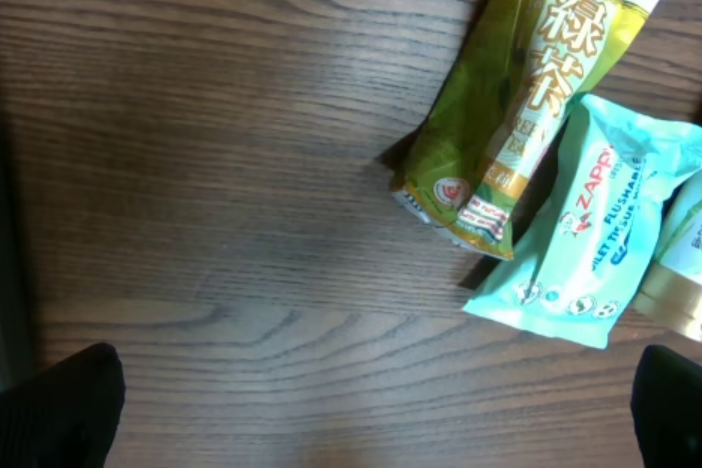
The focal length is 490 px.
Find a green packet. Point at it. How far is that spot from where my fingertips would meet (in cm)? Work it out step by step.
Where the fingertips would meet: at (364, 372), depth ≈ 9.5 cm
Green packet: at (555, 293), depth ≈ 23.1 cm
Ahead = object depth − fingertip depth = 23.1 − 9.5 = 13.6 cm
Right of the fingertips ≈ 8.9 cm
Down from the fingertips ≈ 1.0 cm
Distance = √(ahead² + right² + down²) = √(13.6² + 8.9² + 1.0²) = 16.3 cm
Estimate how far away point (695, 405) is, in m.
0.072
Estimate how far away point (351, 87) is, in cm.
22.2
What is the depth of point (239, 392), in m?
0.262
